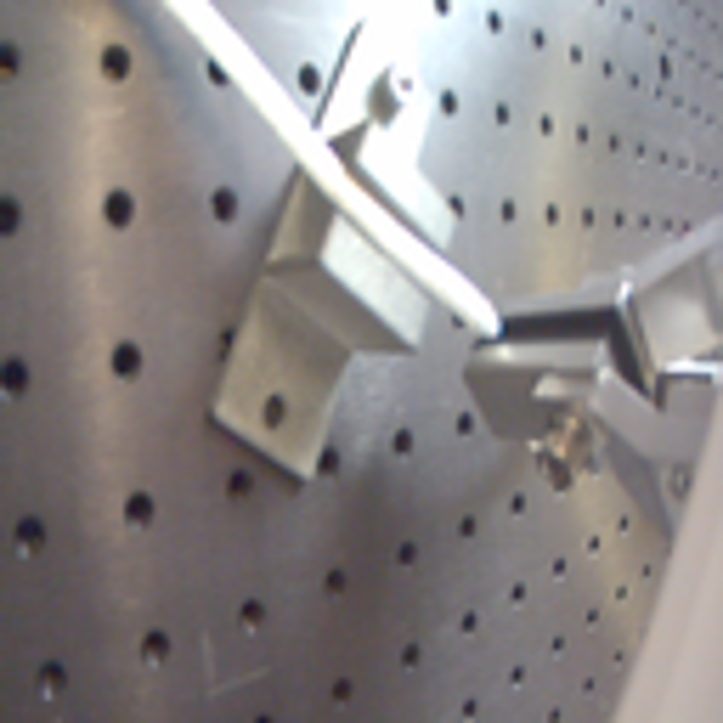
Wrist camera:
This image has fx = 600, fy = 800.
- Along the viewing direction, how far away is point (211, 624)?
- 13.3 cm
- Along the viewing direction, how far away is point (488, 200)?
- 18.7 cm
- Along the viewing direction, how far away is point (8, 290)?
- 10.4 cm
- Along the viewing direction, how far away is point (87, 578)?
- 11.5 cm
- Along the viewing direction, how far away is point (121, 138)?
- 11.7 cm
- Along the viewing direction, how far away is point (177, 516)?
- 12.8 cm
